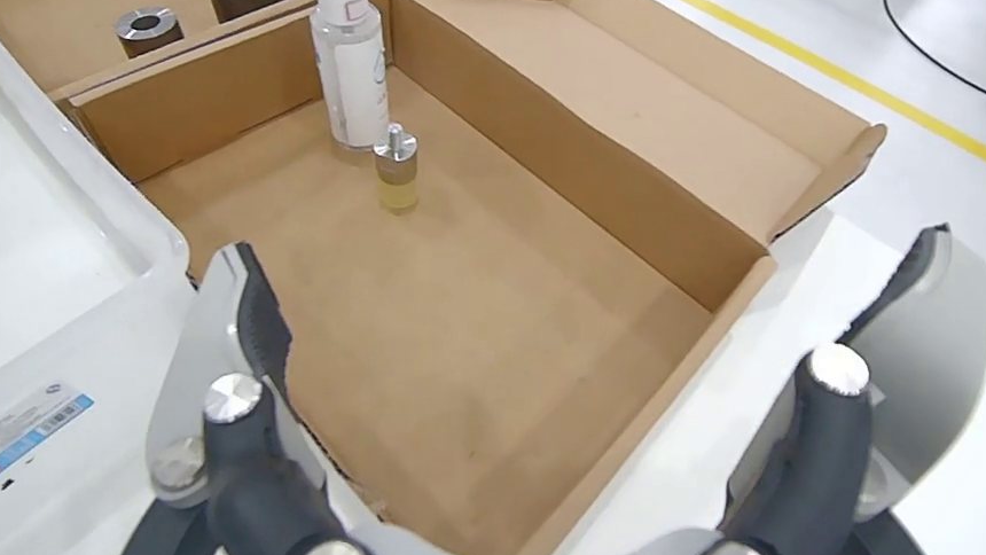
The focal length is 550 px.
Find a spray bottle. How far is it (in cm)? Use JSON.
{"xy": [346, 26], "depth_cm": 31.0}
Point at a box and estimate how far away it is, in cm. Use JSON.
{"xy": [490, 345], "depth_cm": 30.5}
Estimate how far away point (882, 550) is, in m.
0.077
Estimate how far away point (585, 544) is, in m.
0.252
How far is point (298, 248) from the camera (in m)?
0.327
